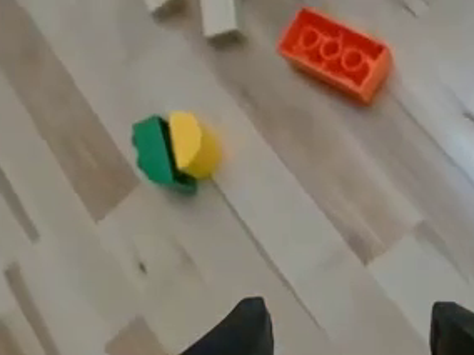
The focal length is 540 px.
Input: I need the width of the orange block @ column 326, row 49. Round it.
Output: 0.04 m
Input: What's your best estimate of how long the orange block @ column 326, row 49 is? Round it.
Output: 0.07 m
